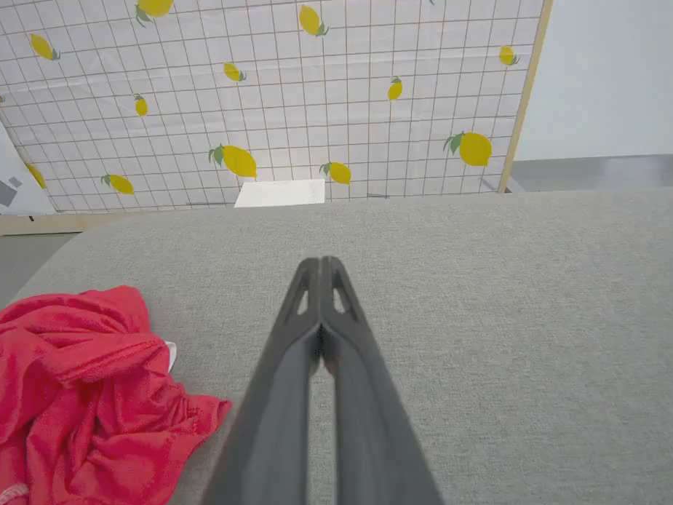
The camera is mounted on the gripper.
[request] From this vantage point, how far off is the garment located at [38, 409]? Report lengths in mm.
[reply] 169mm
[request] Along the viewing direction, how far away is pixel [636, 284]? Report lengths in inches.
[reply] 11.5in
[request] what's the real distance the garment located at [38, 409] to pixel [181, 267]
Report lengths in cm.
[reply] 18.2cm
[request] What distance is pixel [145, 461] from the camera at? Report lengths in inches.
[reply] 6.6in
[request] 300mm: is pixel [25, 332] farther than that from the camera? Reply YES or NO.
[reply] NO
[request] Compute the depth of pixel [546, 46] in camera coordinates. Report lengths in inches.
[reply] 36.4in
